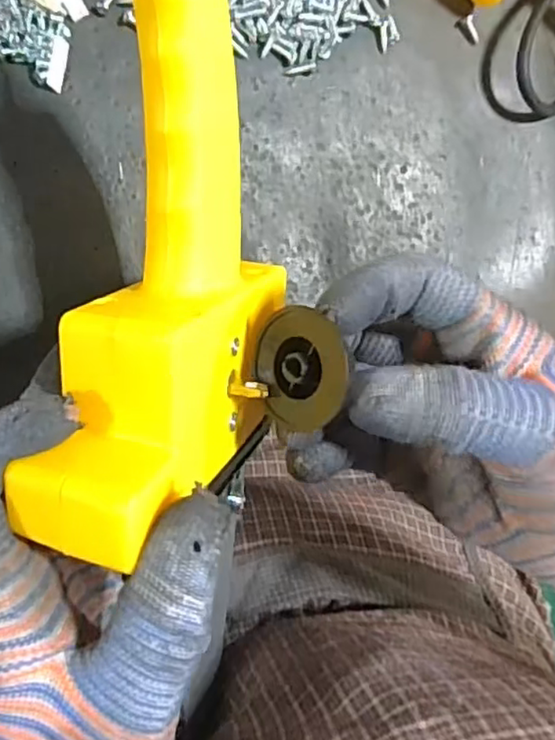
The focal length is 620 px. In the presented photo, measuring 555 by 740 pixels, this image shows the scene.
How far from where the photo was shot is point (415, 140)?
0.990 ft

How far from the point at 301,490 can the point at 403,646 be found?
13.8 centimetres

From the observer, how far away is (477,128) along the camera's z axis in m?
0.312

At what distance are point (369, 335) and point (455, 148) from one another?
0.423 ft

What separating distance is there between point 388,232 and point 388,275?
0.105 m

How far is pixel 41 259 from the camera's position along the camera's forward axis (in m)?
0.254

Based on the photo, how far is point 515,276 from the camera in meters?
0.328

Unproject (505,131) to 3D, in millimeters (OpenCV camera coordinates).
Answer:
(107, -121, 318)

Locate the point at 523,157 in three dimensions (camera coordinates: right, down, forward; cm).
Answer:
(11.6, -11.0, 32.3)

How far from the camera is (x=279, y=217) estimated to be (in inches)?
11.26

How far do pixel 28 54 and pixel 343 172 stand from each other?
151mm

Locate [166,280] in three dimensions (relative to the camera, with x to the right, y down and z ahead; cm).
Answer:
(-3.8, -3.2, 19.9)

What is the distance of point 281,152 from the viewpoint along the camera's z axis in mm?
282

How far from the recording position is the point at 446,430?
193 millimetres

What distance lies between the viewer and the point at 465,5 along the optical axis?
11.91 inches

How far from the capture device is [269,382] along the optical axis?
212 millimetres
